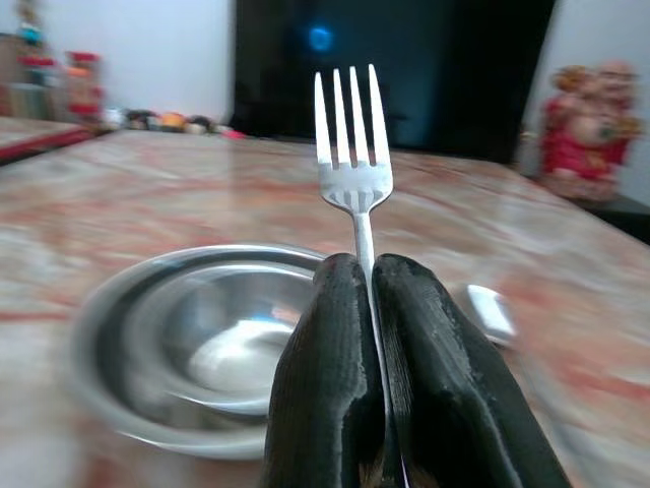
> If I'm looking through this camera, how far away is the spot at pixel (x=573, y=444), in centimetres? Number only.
21.7
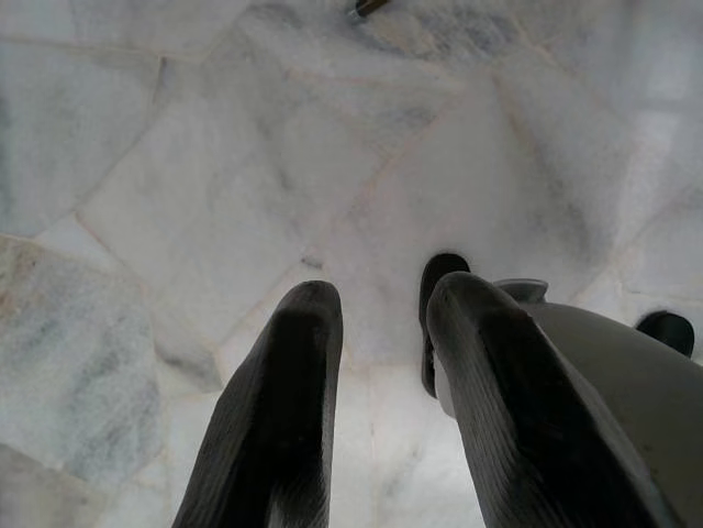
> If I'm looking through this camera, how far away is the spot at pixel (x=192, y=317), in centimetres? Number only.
68.6
